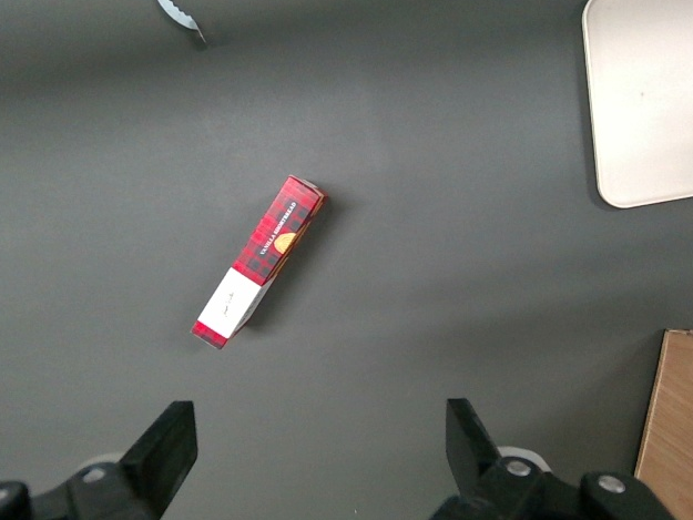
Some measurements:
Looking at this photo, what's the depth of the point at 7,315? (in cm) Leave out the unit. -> 57.8
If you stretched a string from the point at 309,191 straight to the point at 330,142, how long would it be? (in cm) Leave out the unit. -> 9.4
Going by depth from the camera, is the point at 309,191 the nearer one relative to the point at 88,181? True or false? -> True.
